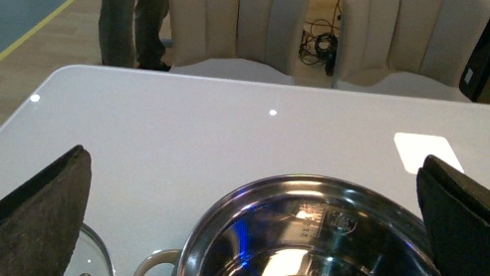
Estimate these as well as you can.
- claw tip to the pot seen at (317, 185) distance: 30.9 centimetres.
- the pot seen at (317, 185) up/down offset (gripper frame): 21.3 centimetres down.
